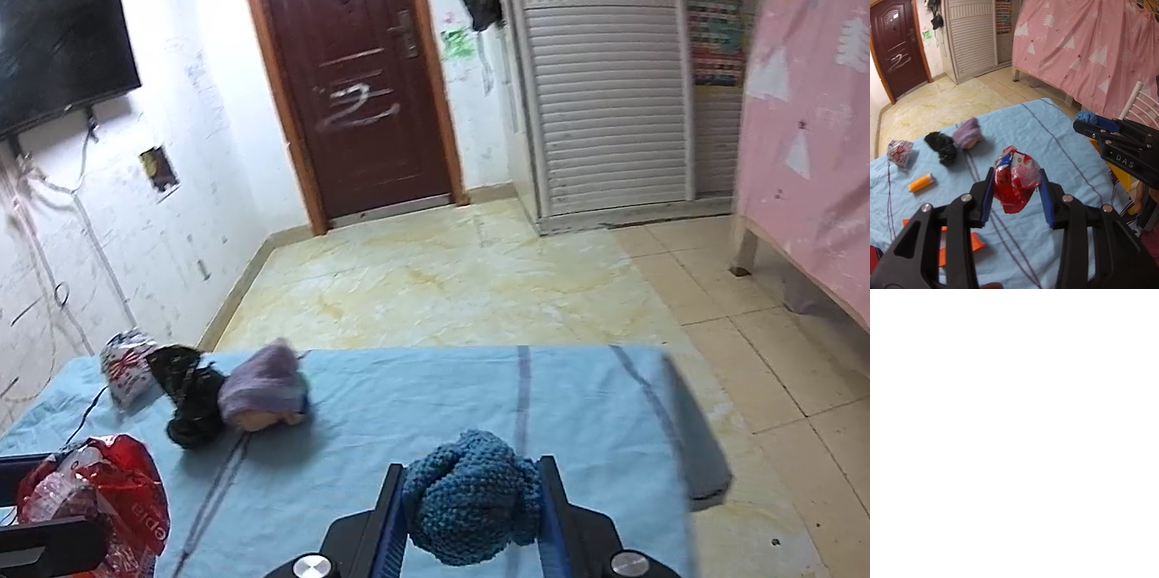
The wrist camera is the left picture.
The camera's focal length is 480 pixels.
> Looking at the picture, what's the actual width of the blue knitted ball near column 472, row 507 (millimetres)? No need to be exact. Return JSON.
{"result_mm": 31}
